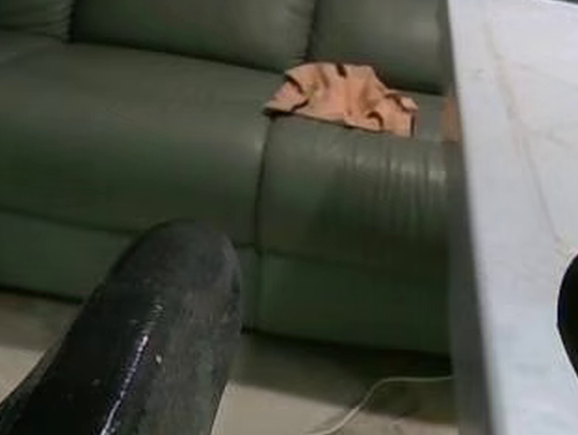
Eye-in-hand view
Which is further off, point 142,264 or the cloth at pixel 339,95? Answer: The cloth at pixel 339,95 lies farther out.
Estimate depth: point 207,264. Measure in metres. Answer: Maybe 0.091 metres.
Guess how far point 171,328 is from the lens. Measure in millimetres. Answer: The camera is 74 millimetres from point 171,328.
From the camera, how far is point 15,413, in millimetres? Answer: Roughly 65 millimetres from the viewpoint.
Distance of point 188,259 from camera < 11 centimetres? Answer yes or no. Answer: Yes
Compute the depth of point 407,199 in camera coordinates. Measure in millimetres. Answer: The camera is 1134 millimetres from point 407,199.
